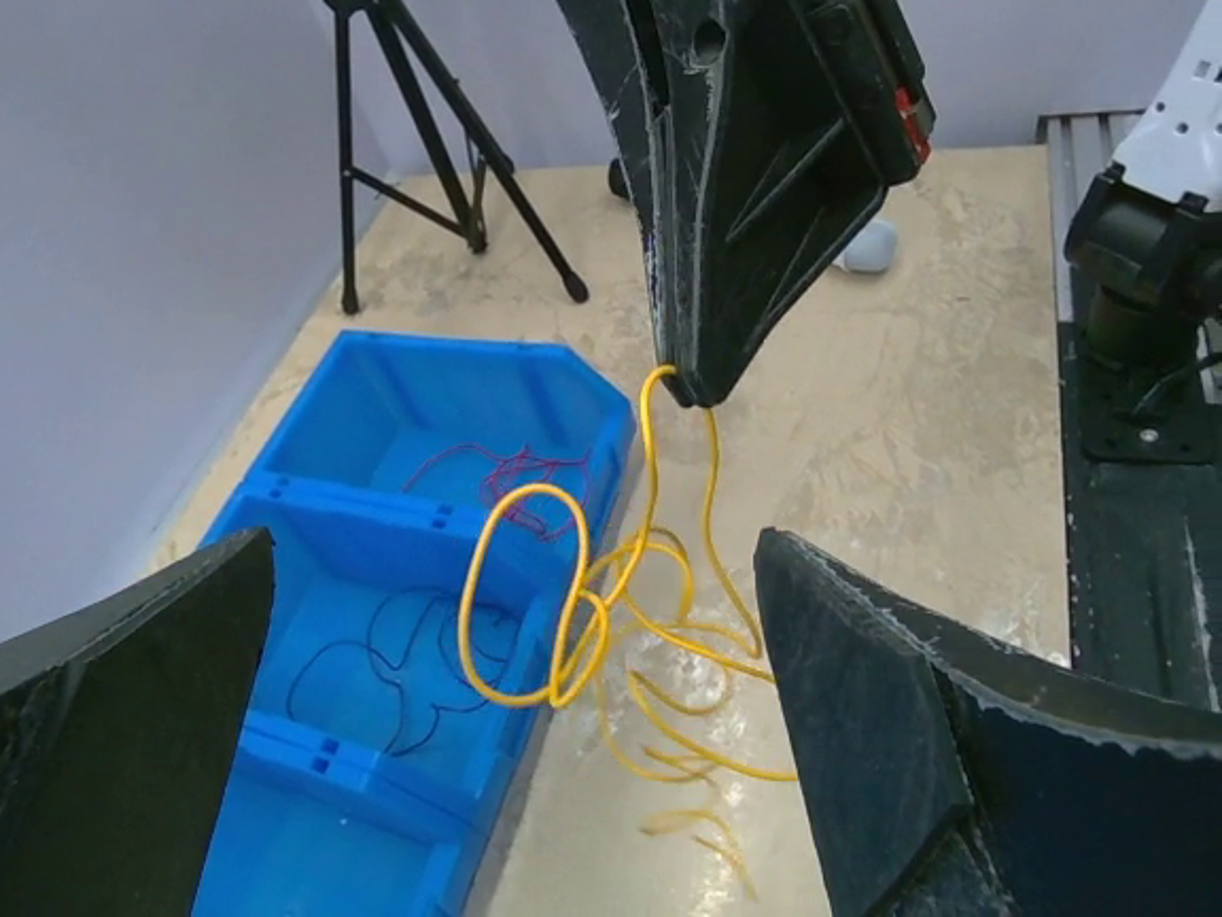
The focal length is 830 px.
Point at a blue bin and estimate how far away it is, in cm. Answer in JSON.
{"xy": [399, 417], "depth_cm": 72.3}
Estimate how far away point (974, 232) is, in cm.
70.4
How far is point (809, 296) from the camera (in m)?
0.710
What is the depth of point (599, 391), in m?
0.597
